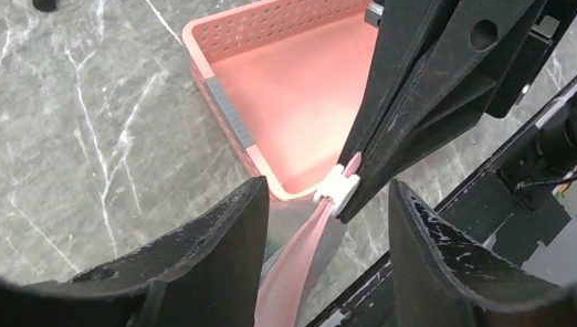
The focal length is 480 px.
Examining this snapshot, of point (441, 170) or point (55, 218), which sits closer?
point (55, 218)

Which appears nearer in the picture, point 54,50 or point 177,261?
point 177,261

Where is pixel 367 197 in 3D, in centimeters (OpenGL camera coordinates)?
(2.9, -1.2, -17.1)

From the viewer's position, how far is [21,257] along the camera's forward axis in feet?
1.484

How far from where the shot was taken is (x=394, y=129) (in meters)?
0.155

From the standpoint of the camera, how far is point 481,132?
0.622 m

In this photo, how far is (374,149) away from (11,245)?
0.406m

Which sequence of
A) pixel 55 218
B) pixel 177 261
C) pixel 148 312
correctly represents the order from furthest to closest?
pixel 55 218 → pixel 177 261 → pixel 148 312

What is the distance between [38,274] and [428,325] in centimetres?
44.7

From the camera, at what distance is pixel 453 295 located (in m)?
0.064

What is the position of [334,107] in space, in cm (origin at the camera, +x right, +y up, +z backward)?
(5.8, 6.9, -58.0)

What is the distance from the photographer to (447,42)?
0.143 meters

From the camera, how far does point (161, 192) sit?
49.9 centimetres

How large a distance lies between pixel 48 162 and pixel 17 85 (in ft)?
0.296

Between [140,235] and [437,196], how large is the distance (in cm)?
33.5

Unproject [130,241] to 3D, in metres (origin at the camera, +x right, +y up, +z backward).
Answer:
(-0.146, -0.072, -0.477)

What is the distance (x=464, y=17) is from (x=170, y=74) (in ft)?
1.490

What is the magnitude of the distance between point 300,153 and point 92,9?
0.937 feet

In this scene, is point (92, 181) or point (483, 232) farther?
point (483, 232)

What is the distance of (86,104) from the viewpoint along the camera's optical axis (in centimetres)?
51.6

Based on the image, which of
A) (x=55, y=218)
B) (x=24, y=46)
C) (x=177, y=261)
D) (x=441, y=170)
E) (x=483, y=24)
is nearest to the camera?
(x=177, y=261)

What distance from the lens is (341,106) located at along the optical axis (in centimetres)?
58.3

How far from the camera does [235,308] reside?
4.39 inches
